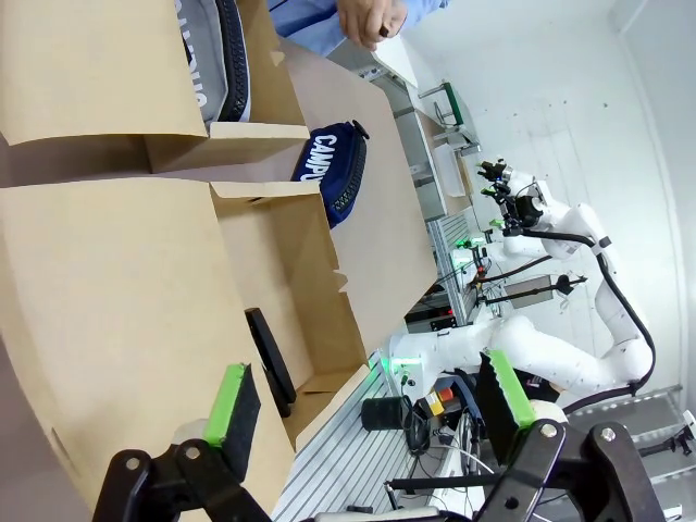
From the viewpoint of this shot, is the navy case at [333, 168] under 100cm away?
yep

